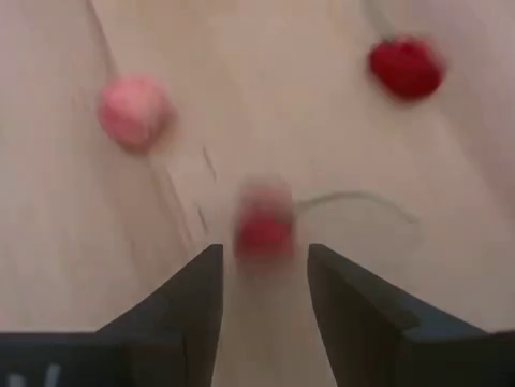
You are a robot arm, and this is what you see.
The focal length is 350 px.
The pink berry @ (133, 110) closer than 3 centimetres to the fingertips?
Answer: no
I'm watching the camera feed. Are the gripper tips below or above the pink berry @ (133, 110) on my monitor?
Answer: The gripper tips appear below the pink berry @ (133, 110) in the photo.
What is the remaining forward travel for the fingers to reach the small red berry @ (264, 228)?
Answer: 19 millimetres more.
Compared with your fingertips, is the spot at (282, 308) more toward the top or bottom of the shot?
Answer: The spot at (282, 308) is nearer the bottom of the shot than the fingertips.
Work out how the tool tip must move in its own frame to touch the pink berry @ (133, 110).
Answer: It's 48 millimetres left, 41 millimetres up and 31 millimetres forward in the gripper's frame.
